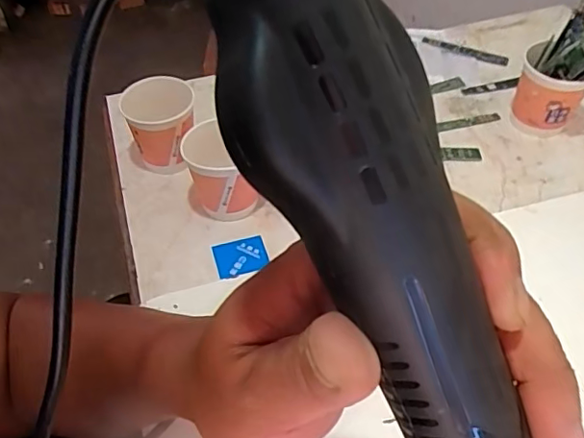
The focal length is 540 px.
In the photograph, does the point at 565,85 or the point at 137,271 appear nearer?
the point at 137,271

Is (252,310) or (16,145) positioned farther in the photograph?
(16,145)

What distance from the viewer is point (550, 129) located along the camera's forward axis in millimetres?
561

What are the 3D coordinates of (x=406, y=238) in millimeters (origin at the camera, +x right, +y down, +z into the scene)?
(25, 4, 118)

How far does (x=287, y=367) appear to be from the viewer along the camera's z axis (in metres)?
0.15

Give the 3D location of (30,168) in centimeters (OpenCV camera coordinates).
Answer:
(-68.2, -13.2, 135.4)

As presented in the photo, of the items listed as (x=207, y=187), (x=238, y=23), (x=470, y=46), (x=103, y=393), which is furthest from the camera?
(x=470, y=46)

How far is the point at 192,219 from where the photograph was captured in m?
0.48

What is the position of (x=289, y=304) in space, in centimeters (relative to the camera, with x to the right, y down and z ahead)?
(-0.1, 2.7, 16.4)

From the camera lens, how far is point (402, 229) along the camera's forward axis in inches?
4.61

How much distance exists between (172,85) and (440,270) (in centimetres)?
41.8

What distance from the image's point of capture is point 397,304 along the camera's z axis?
123 millimetres

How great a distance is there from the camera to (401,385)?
0.14 metres

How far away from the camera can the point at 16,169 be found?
1360 mm

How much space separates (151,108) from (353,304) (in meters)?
0.39

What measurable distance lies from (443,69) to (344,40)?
1.841 ft

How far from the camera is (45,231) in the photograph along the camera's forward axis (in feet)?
4.45

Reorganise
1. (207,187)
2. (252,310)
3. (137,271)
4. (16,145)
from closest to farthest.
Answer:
(252,310) → (137,271) → (207,187) → (16,145)

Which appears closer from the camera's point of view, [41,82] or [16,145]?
[16,145]

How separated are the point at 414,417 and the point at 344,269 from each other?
0.05 metres

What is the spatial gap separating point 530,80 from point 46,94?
1492 millimetres

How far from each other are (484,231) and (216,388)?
9.7 cm

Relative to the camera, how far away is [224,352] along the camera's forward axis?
0.17 meters
